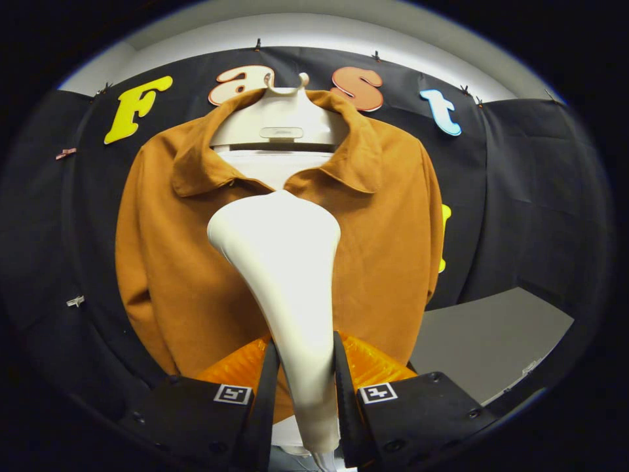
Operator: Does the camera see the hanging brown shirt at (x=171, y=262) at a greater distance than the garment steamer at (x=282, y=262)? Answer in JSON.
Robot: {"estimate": true}
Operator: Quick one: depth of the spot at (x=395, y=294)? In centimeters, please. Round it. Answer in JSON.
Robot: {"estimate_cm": 24}
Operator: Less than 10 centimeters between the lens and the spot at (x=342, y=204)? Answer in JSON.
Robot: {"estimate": false}
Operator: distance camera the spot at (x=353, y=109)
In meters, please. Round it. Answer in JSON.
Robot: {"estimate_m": 0.21}
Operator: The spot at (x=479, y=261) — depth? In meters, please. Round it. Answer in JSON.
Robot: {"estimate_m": 0.83}
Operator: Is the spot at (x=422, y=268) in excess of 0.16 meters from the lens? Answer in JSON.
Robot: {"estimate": true}
